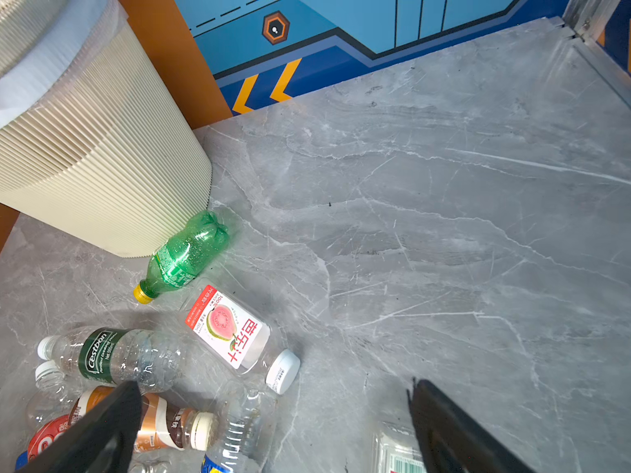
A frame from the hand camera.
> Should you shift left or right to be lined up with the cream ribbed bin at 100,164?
I'd say left.
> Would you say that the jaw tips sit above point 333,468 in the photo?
Yes.
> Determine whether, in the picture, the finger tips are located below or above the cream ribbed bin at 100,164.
In the picture, the finger tips are below the cream ribbed bin at 100,164.
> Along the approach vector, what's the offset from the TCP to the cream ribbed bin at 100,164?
24.0 cm.
